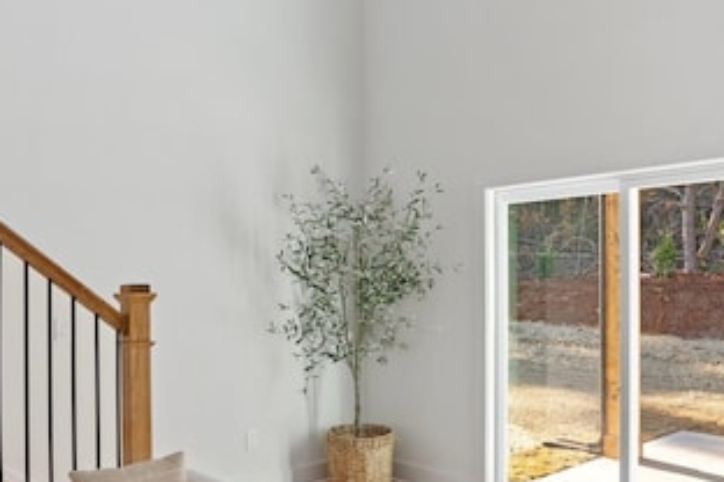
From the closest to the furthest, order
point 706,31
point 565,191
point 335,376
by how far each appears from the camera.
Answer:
point 706,31 → point 565,191 → point 335,376

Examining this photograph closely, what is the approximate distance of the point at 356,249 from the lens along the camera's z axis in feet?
16.6

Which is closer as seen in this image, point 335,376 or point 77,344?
point 77,344

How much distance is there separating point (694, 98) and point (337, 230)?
2.36 m

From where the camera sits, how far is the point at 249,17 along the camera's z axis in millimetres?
4822

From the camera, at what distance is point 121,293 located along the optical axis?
9.67 feet

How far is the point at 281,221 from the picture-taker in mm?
4901

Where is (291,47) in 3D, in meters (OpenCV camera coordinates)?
(-0.47, -1.27, 5.03)

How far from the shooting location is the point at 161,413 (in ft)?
14.0

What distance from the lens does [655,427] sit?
12.6 feet

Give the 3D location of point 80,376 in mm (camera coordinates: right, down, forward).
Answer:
(-1539, 745, 3959)

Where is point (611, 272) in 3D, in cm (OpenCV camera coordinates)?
(136, 18, 408)

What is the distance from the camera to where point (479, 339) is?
460cm

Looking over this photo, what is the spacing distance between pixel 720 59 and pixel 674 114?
310 millimetres

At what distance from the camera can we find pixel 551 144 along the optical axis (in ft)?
13.9

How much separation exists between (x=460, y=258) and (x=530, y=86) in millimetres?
1115

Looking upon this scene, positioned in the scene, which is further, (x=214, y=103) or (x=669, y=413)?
(x=214, y=103)

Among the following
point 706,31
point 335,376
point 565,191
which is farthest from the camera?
point 335,376

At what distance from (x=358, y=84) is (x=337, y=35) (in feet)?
1.18

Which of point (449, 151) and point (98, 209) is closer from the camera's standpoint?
point (98, 209)

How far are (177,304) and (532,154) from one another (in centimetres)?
226

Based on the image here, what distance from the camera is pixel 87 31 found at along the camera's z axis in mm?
4108

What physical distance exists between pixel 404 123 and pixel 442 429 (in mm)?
2067
